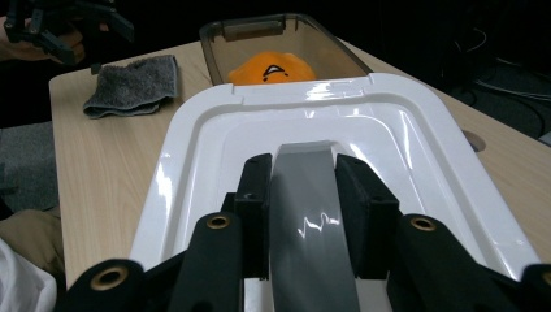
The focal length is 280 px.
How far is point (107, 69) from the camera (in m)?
0.517
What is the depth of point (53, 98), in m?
0.500
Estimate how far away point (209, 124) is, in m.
0.180
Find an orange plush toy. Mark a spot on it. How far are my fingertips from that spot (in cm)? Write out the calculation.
Where the fingertips would meet: at (297, 177), depth: about 11.2 cm
Orange plush toy: at (272, 68), depth: about 34.2 cm
Forward = object depth - fingertip depth = 34.2 - 11.2 = 23.0 cm
Right of the fingertips: about -1.2 cm
Down from the fingertips: about -11.6 cm
Total distance = sqrt(forward^2 + right^2 + down^2) = sqrt(23.0^2 + (-1.2)^2 + (-11.6)^2) = 25.8 cm
